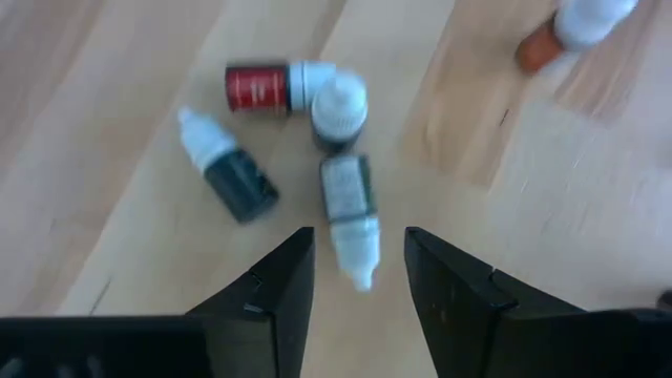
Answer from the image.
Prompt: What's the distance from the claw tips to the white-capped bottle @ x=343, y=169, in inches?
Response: About 1.1in straight-line.

